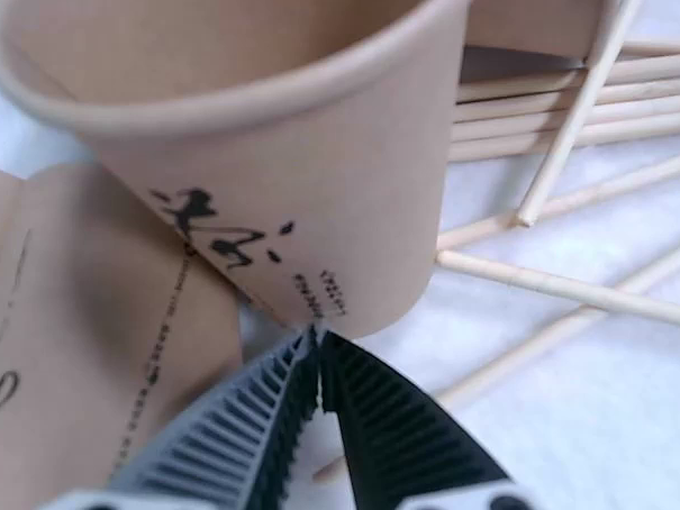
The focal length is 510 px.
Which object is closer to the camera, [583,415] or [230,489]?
[230,489]

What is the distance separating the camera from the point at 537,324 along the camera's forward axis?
0.462ft

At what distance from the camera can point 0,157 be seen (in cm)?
19.4

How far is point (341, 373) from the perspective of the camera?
11.2cm

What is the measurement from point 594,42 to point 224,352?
13.0cm

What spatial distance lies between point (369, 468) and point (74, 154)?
0.16m

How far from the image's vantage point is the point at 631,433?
13.1cm

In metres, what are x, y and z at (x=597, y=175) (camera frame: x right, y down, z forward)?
(0.074, -0.023, 0.146)

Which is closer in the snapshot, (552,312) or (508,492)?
(508,492)

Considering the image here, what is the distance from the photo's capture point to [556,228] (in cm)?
14.5

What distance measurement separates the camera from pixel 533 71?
155 millimetres

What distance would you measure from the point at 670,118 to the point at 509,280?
0.216ft

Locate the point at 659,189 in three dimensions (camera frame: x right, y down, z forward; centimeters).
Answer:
(8.9, -1.8, 14.2)

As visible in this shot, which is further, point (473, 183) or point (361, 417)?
point (473, 183)

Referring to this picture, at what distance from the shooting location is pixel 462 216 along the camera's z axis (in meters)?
0.15

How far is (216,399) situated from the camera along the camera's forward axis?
100 mm

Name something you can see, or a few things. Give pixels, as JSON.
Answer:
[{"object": "standing paper cup", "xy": [290, 171]}]

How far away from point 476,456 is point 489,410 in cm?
5.6
